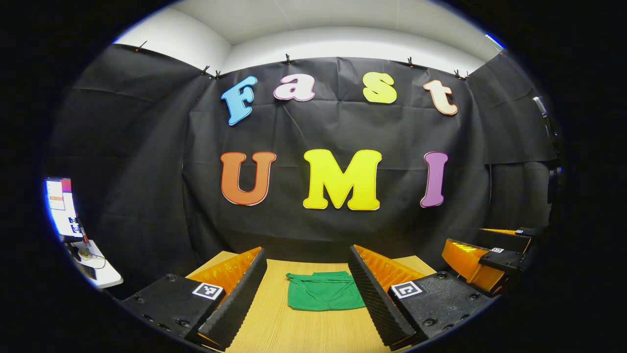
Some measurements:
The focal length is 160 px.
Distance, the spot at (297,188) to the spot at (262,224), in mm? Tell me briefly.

Estimated: 239 mm.

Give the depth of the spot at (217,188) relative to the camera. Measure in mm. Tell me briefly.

The depth is 635 mm.

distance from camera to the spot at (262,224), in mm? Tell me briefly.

Close to 629 mm.

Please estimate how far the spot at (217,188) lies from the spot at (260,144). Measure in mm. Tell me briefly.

Looks like 305 mm.

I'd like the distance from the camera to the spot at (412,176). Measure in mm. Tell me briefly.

Depth: 579 mm.

